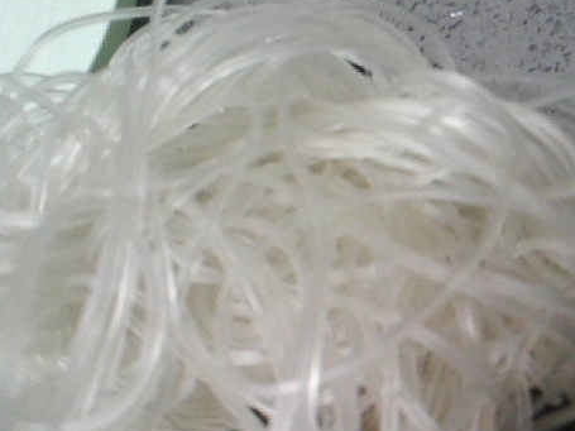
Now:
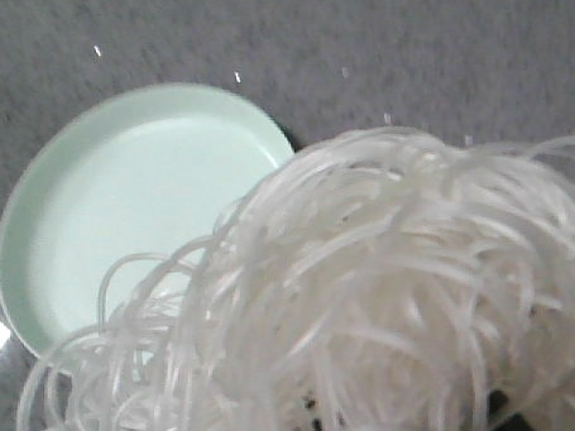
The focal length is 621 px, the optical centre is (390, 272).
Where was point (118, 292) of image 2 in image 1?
out of view
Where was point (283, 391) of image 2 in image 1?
moved
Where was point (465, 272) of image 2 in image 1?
moved
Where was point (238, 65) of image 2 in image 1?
out of view
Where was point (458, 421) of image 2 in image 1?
moved
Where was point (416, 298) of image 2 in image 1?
moved
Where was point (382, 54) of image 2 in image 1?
out of view
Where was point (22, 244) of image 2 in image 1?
out of view
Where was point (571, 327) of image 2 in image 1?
moved
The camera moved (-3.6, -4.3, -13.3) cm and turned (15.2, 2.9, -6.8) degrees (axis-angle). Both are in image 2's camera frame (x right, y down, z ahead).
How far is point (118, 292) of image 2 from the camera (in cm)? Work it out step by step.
In image 1: out of view, so can't triangulate
Depth ≈ 37.1 cm
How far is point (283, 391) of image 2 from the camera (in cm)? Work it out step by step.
In image 1: it moved, so can't triangulate
Depth ≈ 9.8 cm
